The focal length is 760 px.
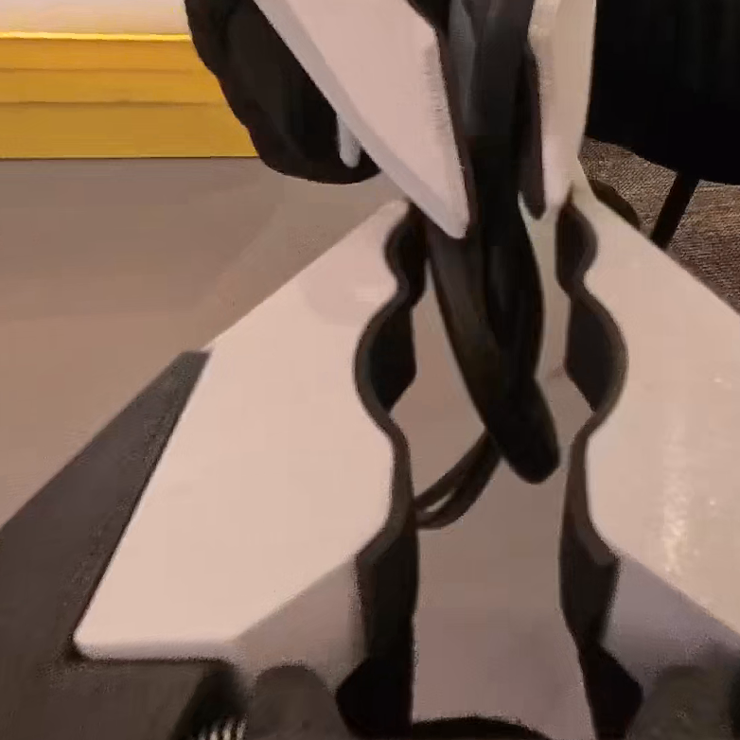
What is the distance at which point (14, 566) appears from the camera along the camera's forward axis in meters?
0.077

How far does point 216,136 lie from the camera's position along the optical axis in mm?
493

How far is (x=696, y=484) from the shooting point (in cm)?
7.4

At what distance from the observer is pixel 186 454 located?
8.6cm

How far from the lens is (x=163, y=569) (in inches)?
2.96

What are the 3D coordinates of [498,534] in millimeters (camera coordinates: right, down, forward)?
(66, 78, 380)

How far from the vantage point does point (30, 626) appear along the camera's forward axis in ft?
0.238

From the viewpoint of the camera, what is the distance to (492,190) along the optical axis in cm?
10.9

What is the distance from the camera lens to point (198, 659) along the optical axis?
0.068m

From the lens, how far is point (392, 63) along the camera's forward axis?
10.8 cm
